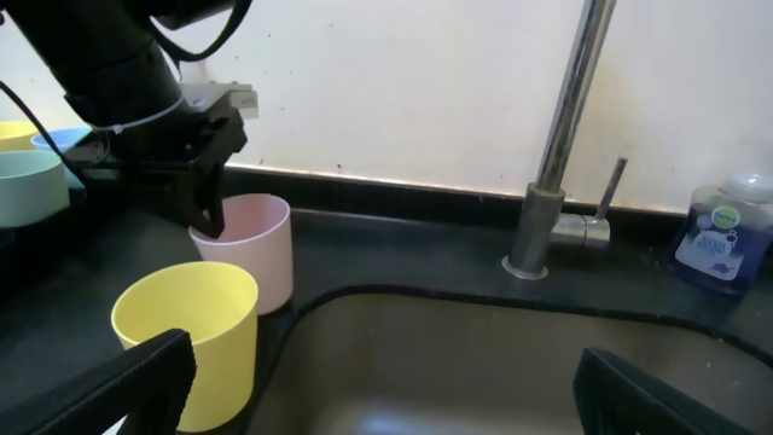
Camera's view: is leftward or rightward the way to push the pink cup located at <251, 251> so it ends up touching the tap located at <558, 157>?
rightward
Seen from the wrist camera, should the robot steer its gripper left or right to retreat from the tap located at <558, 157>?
left
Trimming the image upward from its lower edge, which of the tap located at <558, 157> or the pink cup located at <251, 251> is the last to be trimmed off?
the tap
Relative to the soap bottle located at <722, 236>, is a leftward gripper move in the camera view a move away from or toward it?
away from
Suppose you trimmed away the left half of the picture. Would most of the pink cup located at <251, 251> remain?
no
